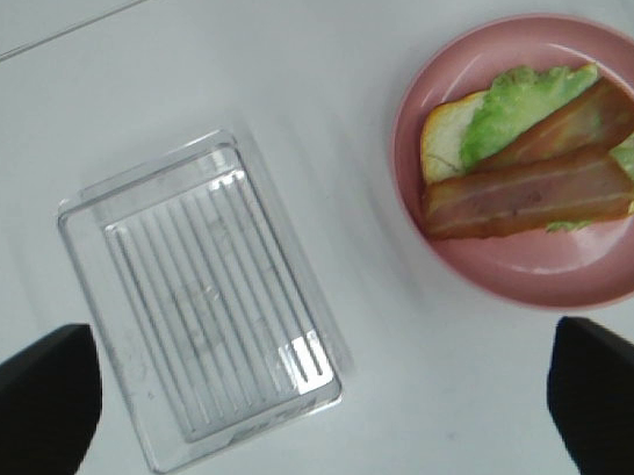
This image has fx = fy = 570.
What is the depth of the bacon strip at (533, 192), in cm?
36.2
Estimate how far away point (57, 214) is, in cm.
43.7
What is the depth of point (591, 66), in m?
0.398
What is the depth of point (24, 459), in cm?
9.3
